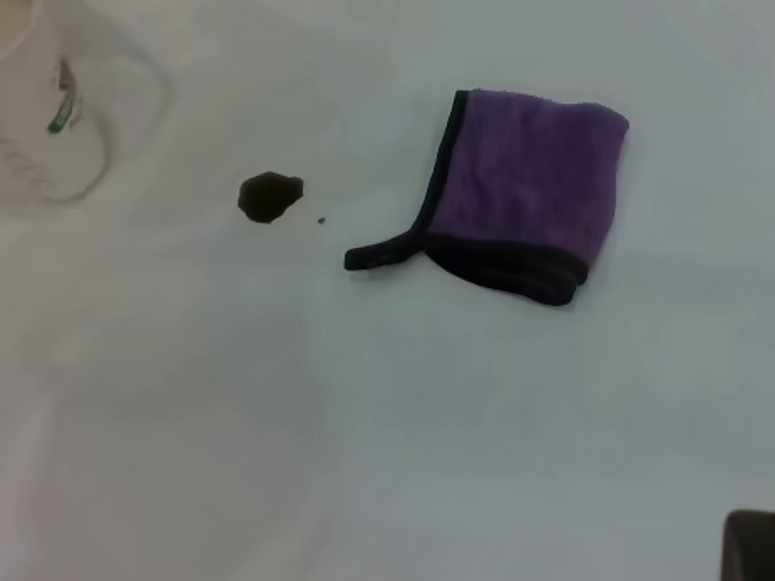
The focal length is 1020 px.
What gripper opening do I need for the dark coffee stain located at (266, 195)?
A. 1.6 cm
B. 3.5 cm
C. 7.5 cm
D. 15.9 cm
B
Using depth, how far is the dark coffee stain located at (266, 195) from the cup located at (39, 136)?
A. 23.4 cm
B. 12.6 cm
B
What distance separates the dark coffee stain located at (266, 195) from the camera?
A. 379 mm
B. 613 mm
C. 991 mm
B
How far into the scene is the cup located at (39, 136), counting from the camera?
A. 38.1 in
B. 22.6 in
B
